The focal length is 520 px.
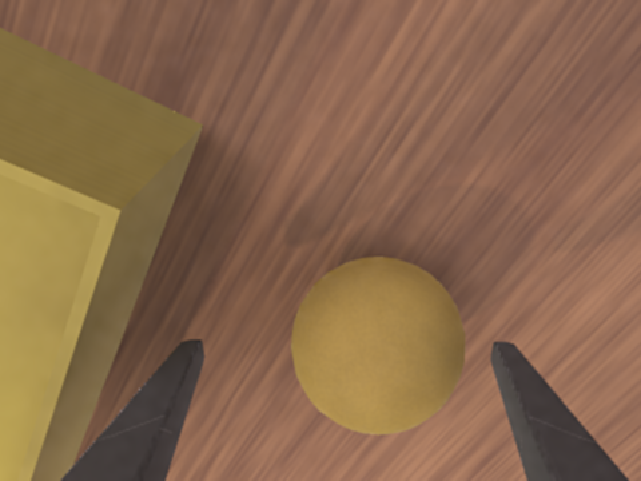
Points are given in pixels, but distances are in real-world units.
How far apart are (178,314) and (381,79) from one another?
0.270ft

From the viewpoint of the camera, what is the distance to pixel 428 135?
0.384ft

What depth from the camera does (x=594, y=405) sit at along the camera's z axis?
0.497ft

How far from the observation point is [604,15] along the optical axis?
0.103m

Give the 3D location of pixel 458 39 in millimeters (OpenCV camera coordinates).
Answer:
(29, -42, 107)

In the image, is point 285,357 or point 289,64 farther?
point 285,357

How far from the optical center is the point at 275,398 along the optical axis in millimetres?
158

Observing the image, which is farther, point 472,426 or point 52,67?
point 472,426

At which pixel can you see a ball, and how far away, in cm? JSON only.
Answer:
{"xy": [378, 345], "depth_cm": 10.1}

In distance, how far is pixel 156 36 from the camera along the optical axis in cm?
11.1

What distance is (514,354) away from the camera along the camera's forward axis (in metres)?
0.104

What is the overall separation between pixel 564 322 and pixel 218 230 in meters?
0.095

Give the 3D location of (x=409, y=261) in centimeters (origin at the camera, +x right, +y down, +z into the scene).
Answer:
(2.3, 0.5, 13.3)

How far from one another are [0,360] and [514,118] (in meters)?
0.151

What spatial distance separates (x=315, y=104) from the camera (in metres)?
0.116

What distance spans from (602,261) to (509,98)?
0.051 m

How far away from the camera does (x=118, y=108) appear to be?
0.107 m

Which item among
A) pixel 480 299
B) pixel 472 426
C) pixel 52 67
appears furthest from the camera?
pixel 472 426
